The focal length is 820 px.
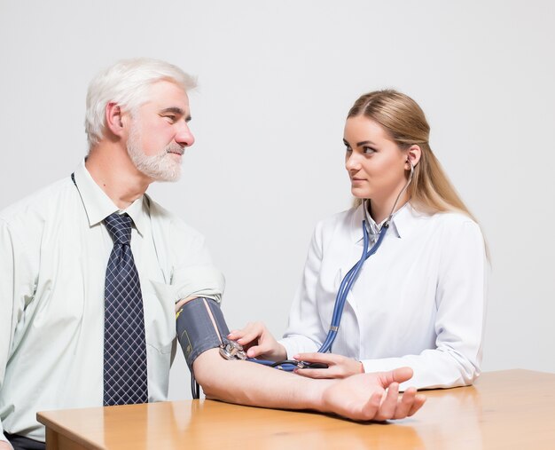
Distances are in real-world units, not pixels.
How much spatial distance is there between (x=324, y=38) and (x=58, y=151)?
1.42 metres

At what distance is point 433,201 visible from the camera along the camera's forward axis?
2.54 m

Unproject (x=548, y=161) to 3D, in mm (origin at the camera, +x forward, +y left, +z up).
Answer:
(4367, -1446, 341)

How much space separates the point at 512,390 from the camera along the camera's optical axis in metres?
2.04

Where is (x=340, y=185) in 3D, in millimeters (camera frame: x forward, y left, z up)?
(4035, -313, 192)

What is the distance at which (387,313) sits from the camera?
2.41 metres

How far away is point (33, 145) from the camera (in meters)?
3.43

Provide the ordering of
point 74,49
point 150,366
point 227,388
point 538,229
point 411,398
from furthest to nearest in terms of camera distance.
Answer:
point 538,229
point 74,49
point 150,366
point 227,388
point 411,398

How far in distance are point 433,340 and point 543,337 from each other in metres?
2.25

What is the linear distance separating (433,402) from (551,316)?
2.73 metres

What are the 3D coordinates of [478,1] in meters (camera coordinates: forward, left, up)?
(4.33, -1.06, 1.18)

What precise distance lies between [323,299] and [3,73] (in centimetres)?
173

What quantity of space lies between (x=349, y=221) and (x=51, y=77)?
1544mm

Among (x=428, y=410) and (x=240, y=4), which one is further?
(x=240, y=4)

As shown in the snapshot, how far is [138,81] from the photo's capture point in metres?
2.32

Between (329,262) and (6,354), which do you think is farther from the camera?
(329,262)

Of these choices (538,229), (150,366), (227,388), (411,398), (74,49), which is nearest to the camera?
(411,398)

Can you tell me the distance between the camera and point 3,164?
3367mm

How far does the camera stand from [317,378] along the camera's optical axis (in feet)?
6.28

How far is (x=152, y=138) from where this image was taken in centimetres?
231

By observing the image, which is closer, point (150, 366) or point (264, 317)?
point (150, 366)

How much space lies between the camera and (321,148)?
3.99m

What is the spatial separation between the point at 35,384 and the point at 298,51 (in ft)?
7.78
